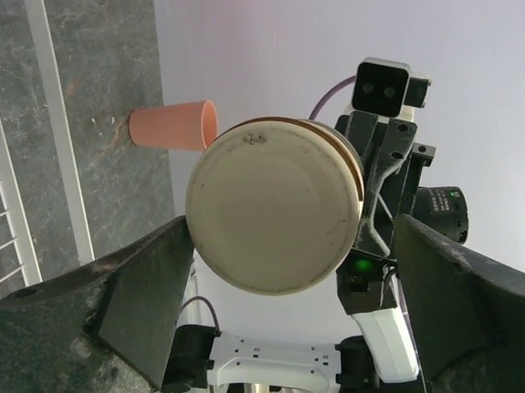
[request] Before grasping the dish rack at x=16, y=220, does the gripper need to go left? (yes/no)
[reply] yes
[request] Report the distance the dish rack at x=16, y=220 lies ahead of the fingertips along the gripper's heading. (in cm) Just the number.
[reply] 9.0
